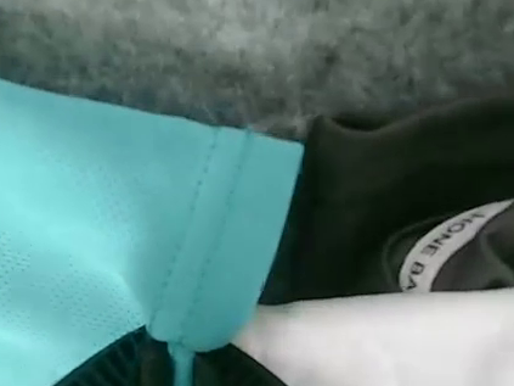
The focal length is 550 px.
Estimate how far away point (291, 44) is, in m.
0.109
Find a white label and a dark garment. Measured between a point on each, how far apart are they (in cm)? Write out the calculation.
White label: at (439, 245), depth ≈ 11.8 cm
Dark garment: at (382, 185), depth ≈ 12.1 cm
Gap in the image plane ≈ 1.7 cm
Depth gap = 12.1 - 11.8 = 0.3 cm
Straight-line distance = √(gap in the image plane² + depth gap²) = √(1.7² + 0.3²) = 1.7 cm
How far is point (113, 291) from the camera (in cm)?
12.7
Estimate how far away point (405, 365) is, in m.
0.108
